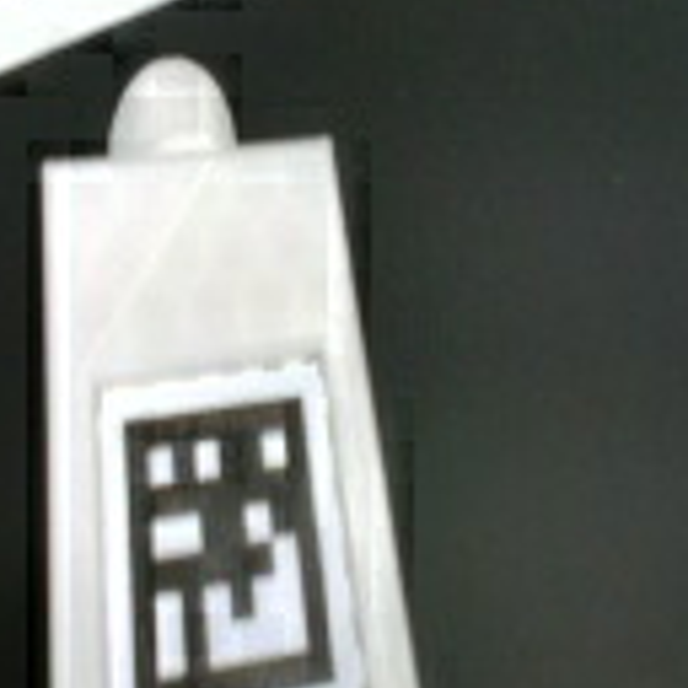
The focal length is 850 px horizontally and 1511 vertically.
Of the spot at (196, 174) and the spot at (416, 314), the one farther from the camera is the spot at (416, 314).
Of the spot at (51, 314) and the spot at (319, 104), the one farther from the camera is the spot at (319, 104).
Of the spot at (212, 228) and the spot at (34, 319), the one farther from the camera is the spot at (34, 319).
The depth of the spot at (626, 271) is 15.4 cm.
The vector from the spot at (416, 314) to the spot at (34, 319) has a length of 6.2 cm.
